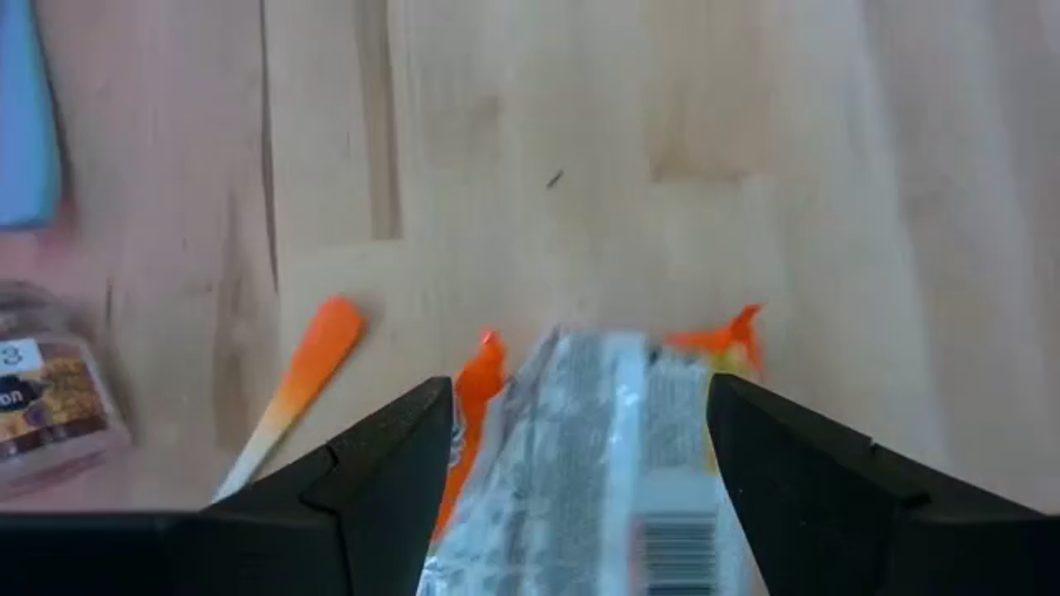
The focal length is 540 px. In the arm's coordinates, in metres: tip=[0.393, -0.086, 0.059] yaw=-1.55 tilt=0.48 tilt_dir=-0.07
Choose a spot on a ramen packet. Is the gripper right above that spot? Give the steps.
Ramen packet: pixel (597, 480)
Spot straight below the gripper: (565, 390)
Gap right in the picture ≈ 0.008 m
Gap up in the picture ≈ -0.024 m
Picture right, in the arm's axes = (cos(yaw), sin(yaw)) = (cos(-1.55), sin(-1.55)) = (0.021, -1.000)
Picture up, in the arm's axes = (-sin(yaw), cos(yaw)) = (1.000, 0.021)
Move = gap right × picture right + gap up × picture up = 0.008 × (0.021, -1.000) + (-0.024) × (1.000, 0.021) = (-0.024, -0.009) m
Goal = tip + move = (0.393, -0.086) + (-0.024, -0.009) = (0.369, -0.095) m
Length of the move = √((-0.024)² + (-0.009)²) = 0.026 m
Lined up (within 0.02 m)? 0.026 ≥ 0.02, so no
